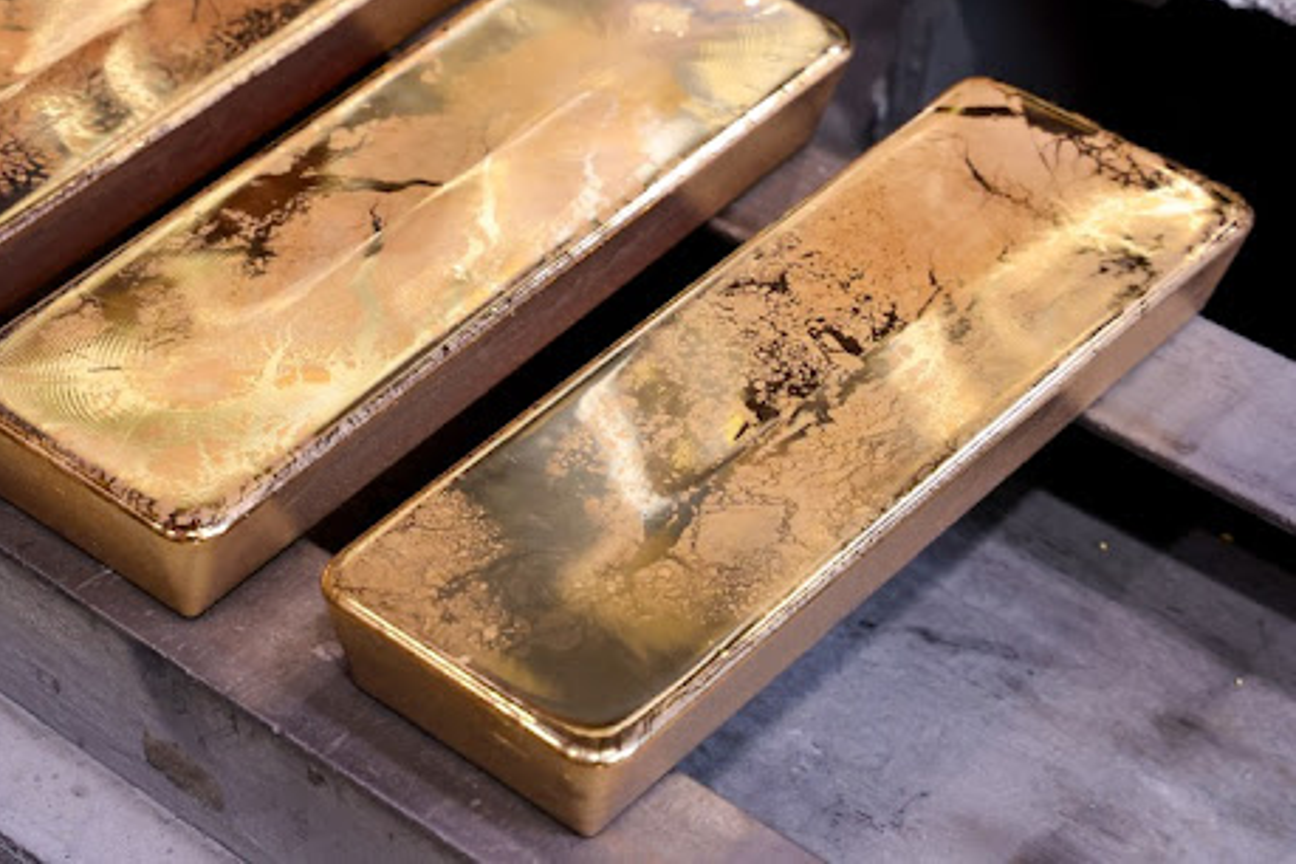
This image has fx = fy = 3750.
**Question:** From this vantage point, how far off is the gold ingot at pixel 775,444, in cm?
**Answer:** About 84.6 cm.

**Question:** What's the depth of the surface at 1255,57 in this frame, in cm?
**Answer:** About 116.1 cm.

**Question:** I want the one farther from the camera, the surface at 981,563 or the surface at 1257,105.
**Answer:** The surface at 1257,105.

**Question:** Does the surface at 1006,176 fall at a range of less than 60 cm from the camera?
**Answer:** Nope.

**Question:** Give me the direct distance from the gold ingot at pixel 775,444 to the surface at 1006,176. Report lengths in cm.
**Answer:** About 10.2 cm.

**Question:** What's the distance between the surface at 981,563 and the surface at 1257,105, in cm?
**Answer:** About 29.5 cm.

